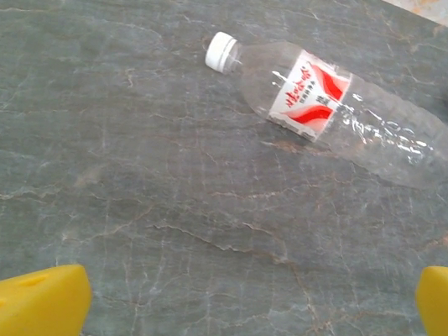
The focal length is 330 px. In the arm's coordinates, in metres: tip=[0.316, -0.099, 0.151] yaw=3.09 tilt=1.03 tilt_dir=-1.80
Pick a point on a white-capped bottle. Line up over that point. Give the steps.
White-capped bottle: at (313, 97)
Going straight down, the gripper lands at: (194, 327)
Offset right in the image: about 0.073 m
Offset up in the image: about 0.159 m
Image right, in the arm's axes = (cos(yaw), sin(yaw)) = (cos(3.09), sin(3.09)) = (-0.999, 0.052)
Image up, in the arm's axes = (-sin(yaw), cos(yaw)) = (-0.052, -0.999)
Move = offset right * image right + offset up * image up = 0.073 * (-0.999, 0.052) + 0.159 * (-0.052, -0.999) = (-0.081, -0.155) m
Goal = tip + move = (0.316, -0.099) + (-0.081, -0.155) = (0.235, -0.254) m
Length of the move = sqrt((-0.081)^2 + (-0.155)^2) = 0.175 m
Lined up before the move (within 0.02 m)? 0.175 >= 0.02, so no
